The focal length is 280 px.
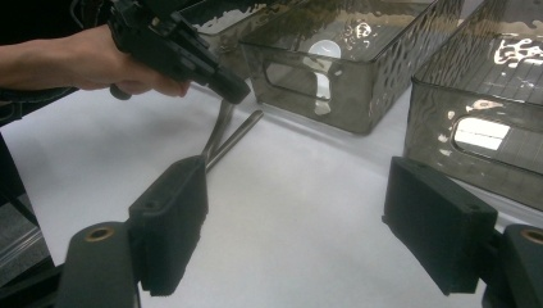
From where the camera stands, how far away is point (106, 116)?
399 millimetres

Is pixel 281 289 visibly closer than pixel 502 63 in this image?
Yes

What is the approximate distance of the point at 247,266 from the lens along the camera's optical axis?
7.79 inches

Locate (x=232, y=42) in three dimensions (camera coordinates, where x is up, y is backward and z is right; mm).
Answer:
(140, -350, -48)

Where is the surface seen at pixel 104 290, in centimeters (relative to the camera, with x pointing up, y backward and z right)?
(-2.4, -4.8, -2.9)

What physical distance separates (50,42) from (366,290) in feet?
1.09

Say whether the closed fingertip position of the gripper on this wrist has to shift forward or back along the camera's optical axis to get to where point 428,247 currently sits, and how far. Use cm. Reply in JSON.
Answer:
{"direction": "back", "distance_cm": 3.3}

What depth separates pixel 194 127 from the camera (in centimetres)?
33.6

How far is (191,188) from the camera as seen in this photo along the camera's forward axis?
0.08 metres

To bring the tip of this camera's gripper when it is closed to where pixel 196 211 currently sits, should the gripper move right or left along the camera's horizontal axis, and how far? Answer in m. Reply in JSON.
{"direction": "left", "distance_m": 0.032}

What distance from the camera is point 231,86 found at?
291mm

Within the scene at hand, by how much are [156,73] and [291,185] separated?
0.541 ft

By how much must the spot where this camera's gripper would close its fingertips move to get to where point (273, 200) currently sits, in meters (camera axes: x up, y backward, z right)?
(-0.033, -0.122, -0.007)

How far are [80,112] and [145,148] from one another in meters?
0.18

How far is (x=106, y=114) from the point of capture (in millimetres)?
401

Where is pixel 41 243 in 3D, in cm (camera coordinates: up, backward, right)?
(-36.9, -114.6, -95.1)

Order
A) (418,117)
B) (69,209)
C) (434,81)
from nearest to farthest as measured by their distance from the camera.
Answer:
(418,117) → (434,81) → (69,209)

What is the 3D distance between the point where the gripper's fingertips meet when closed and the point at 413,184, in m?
0.04

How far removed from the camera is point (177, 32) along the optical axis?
0.898 feet

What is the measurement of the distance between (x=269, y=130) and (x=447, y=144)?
16.7 centimetres

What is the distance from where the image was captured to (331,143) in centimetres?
27.0

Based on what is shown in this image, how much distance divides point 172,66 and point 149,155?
112 millimetres

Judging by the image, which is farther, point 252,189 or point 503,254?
point 252,189

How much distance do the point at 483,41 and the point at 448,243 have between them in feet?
1.09

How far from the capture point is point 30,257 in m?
1.11

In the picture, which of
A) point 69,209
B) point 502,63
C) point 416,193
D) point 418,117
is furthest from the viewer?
point 502,63

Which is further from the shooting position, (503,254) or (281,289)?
(281,289)
